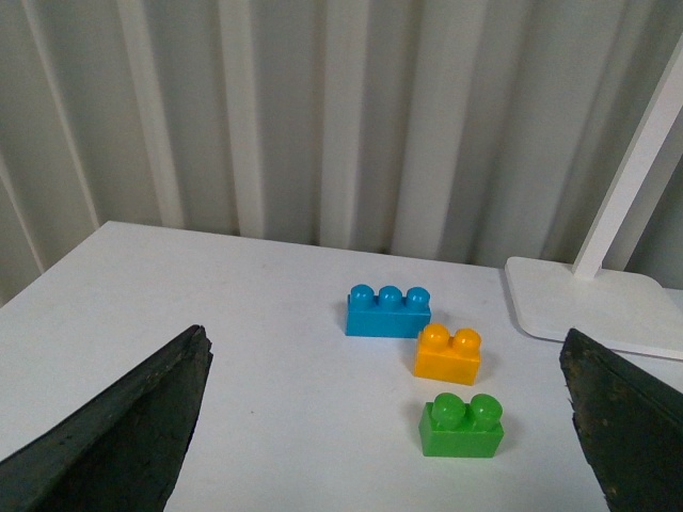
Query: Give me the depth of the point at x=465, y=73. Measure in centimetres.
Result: 55.6 cm
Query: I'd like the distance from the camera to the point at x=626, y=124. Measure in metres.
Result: 0.588 m
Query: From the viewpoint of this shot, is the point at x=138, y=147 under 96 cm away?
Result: Yes
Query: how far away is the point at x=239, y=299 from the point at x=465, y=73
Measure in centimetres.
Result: 42.0 cm
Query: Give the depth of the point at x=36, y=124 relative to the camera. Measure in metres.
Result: 0.703 m
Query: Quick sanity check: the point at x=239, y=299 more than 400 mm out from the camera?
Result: Yes
